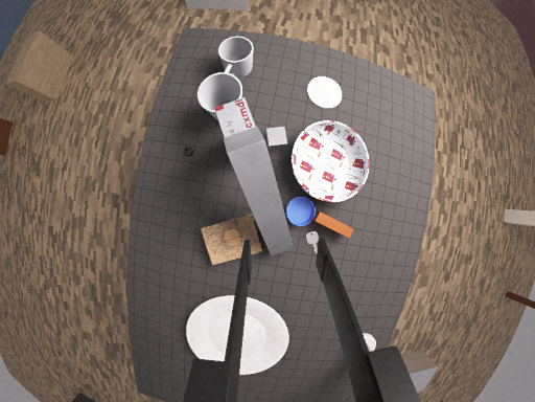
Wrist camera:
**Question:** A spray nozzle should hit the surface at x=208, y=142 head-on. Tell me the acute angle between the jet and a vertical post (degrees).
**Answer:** 0

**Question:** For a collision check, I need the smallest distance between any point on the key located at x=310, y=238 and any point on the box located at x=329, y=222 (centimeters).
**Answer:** 2

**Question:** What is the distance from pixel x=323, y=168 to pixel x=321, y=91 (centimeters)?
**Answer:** 18

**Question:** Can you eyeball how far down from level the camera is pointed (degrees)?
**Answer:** 87

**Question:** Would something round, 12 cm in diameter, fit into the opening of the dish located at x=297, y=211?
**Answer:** no

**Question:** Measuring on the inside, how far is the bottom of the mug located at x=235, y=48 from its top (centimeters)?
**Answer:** 7

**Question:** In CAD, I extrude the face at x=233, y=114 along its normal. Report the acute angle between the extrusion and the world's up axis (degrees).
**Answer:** 0

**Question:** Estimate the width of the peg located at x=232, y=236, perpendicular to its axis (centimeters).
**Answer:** 3

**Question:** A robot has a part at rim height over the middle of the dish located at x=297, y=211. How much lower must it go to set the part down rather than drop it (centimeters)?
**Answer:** 2

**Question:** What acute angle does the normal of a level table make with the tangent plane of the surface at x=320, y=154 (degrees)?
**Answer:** 90

